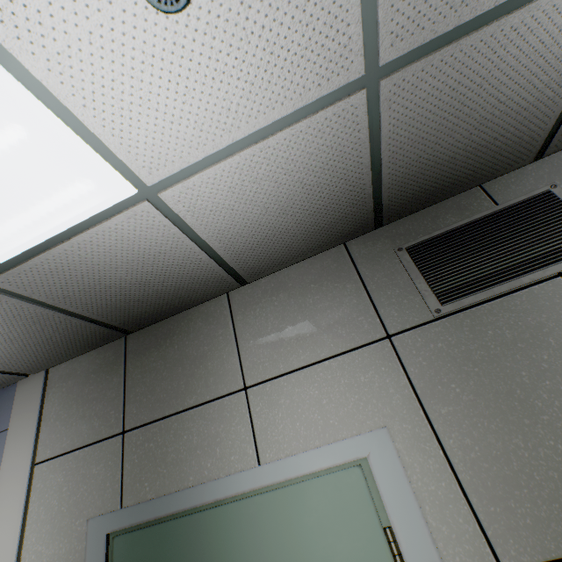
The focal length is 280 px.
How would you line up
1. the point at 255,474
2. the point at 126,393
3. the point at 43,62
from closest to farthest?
the point at 43,62, the point at 255,474, the point at 126,393

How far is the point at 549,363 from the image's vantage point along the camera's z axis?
132 cm

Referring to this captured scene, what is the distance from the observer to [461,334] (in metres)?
1.49

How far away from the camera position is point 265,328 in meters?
1.87

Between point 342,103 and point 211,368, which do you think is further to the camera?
point 211,368

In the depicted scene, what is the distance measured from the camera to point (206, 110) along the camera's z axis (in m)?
0.99

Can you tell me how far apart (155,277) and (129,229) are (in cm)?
42

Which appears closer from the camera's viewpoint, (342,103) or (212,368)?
(342,103)

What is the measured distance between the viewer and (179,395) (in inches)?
73.6

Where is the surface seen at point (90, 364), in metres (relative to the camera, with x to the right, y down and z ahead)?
(-1.51, 0.67, 2.23)

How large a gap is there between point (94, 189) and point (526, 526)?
221 cm

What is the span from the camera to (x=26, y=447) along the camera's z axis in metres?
2.06

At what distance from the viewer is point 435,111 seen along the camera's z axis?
124 centimetres

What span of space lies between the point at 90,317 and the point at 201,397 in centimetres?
91

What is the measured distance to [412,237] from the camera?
1803 mm

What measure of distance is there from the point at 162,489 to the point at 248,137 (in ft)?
6.43

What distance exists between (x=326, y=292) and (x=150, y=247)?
107 centimetres

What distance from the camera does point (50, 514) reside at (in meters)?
1.82

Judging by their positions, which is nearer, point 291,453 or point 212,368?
point 291,453

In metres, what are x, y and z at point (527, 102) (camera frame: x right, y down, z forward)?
(1.17, -0.85, 1.33)

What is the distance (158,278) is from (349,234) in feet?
4.06

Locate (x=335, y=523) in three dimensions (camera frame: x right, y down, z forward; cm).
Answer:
(26, 114, 132)

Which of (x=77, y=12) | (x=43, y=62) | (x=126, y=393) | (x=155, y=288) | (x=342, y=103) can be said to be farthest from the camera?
(x=126, y=393)
